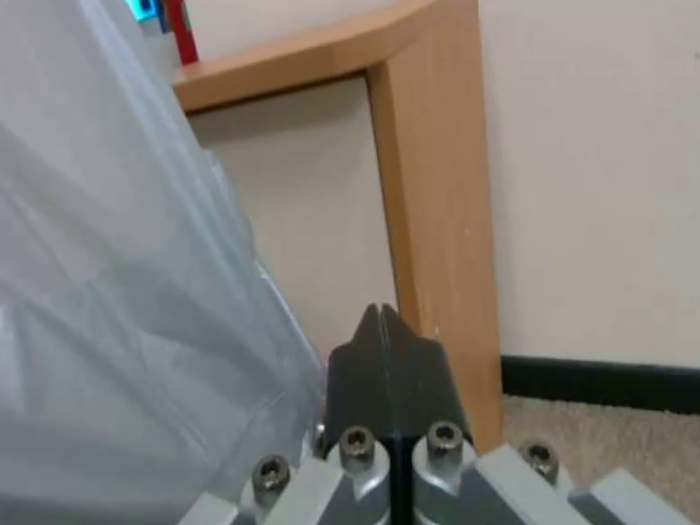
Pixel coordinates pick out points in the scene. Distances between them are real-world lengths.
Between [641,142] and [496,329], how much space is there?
244 millimetres

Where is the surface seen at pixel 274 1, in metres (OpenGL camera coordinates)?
(-0.106, 0.273, -0.627)

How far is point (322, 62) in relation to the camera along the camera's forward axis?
0.23 m

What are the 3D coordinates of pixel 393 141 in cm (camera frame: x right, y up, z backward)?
(2.4, 5.1, -25.0)

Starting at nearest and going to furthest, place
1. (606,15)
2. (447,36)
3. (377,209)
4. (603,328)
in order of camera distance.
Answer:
1. (377,209)
2. (447,36)
3. (606,15)
4. (603,328)

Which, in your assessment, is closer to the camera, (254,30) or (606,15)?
(606,15)

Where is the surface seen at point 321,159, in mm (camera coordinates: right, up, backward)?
(-17, 47, -273)

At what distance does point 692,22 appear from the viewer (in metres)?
0.48

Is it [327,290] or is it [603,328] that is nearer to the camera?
[327,290]

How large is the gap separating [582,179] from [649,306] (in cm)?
16.5

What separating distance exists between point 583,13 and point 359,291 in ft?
1.31

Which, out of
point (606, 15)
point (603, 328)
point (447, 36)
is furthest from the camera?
point (603, 328)

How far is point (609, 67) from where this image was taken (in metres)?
0.52

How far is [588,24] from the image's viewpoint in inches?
20.01

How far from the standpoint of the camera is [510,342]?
68.5cm

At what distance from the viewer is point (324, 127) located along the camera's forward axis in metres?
0.26

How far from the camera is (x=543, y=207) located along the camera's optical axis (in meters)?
0.59

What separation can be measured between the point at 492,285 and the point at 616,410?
9.96 inches

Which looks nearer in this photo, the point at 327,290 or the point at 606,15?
the point at 327,290

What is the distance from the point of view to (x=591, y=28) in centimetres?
51.0

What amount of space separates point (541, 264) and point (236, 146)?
48.0 centimetres

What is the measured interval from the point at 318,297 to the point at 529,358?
1.573ft

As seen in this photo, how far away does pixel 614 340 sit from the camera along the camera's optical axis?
627mm
